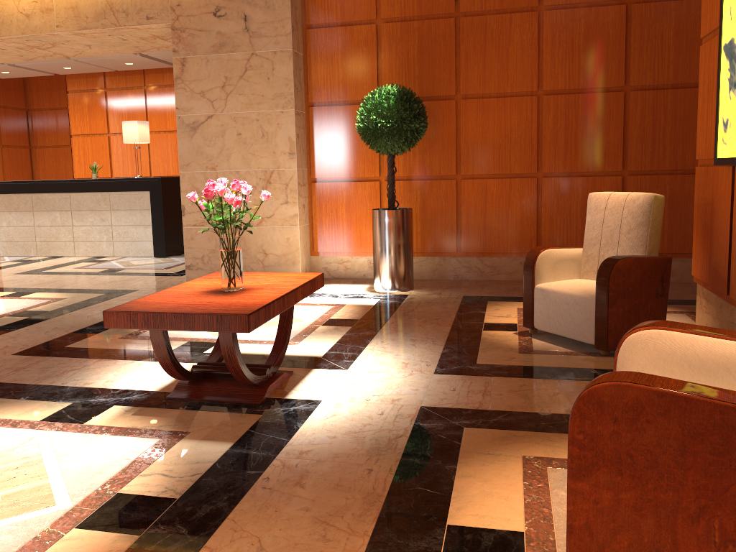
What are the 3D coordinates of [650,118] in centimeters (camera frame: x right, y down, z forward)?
(269, -125, 605)

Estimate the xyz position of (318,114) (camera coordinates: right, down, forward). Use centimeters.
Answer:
(-53, -144, 676)

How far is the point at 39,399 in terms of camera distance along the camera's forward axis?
3.33 metres

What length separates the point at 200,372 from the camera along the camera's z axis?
3.43 meters

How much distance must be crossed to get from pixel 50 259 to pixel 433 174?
5.97 m

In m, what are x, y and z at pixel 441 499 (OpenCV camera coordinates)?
(0.26, 0.87, 2.22)

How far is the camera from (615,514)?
1.66m

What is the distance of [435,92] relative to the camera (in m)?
6.46

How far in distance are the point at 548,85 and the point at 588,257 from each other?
97.3 inches

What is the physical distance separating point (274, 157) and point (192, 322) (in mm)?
3957

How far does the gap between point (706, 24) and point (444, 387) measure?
292 centimetres

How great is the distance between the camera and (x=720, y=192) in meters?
3.85

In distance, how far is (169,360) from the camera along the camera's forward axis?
312cm

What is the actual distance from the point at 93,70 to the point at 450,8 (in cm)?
683

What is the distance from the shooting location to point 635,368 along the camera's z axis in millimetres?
2177

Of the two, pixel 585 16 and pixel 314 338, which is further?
pixel 585 16

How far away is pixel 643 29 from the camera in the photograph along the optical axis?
597 cm

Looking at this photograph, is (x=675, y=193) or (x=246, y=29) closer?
(x=675, y=193)

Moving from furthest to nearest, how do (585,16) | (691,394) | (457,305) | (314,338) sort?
(585,16) → (457,305) → (314,338) → (691,394)

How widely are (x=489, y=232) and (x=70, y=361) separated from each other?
4091 mm

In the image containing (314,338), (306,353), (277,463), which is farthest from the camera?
(314,338)

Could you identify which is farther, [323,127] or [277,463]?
[323,127]

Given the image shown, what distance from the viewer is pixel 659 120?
604 cm
